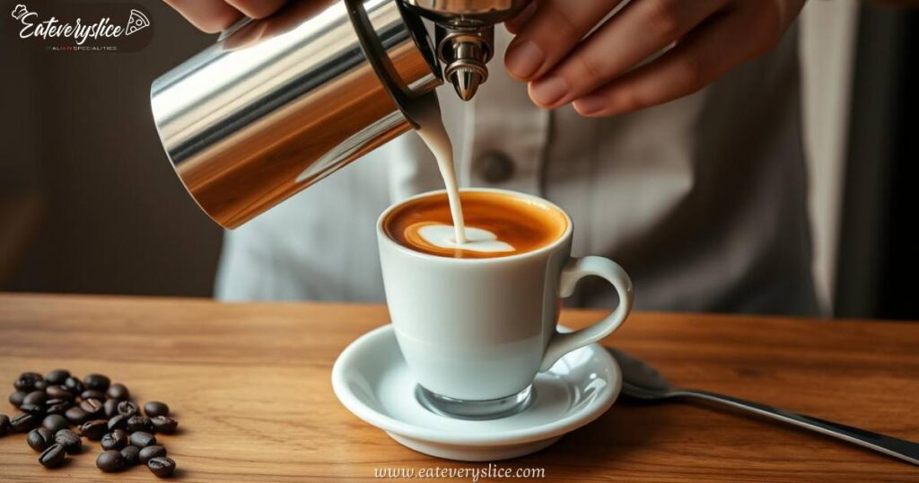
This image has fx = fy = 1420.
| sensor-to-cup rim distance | 539 millimeters |
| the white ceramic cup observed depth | 551 millimeters |
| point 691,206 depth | 728 millimeters |
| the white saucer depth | 535 millimeters |
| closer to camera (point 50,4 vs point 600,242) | point 50,4 |
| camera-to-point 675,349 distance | 649 millimeters |
